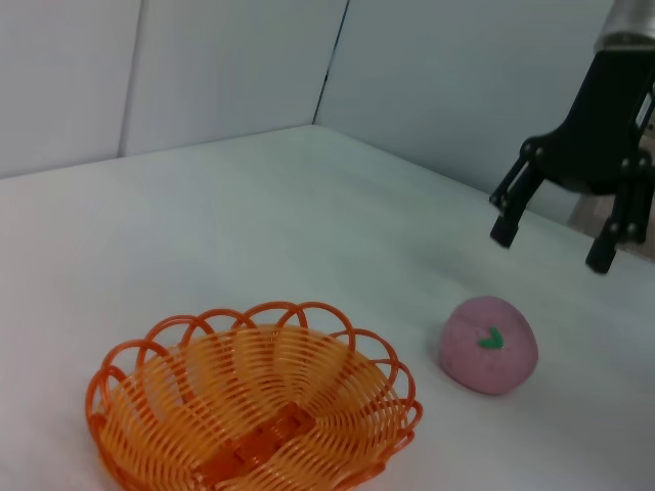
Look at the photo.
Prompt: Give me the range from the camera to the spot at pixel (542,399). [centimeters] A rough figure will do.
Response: roughly 42 cm

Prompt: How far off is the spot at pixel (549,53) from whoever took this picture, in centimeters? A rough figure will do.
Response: roughly 78 cm

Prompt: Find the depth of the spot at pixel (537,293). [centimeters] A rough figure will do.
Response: roughly 58 cm

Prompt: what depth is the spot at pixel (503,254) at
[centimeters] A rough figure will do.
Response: roughly 65 cm

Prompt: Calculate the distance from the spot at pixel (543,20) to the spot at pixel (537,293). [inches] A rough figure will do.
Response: roughly 15 in

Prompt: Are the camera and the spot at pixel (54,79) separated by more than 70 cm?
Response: no

